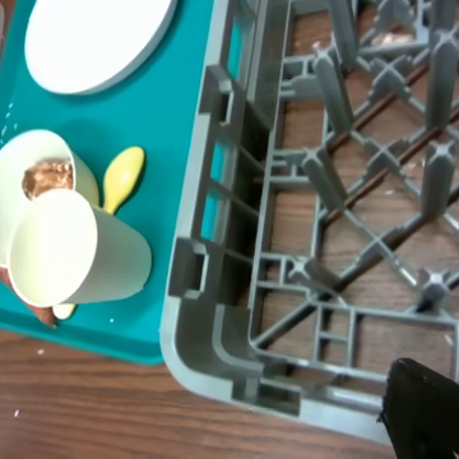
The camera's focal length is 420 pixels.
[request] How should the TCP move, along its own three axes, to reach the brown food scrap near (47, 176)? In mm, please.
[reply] 129 millimetres left; 42 millimetres down; 287 millimetres forward
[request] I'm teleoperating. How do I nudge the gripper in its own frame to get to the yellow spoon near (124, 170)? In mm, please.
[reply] 55 millimetres left; 29 millimetres down; 264 millimetres forward
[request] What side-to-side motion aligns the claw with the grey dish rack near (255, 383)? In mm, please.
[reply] 31 millimetres right
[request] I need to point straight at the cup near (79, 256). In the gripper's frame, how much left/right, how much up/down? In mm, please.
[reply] 68 millimetres left; 52 millimetres down
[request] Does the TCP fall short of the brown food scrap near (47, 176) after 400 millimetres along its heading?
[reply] nope
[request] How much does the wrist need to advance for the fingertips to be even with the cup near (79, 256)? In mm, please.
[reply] about 154 millimetres
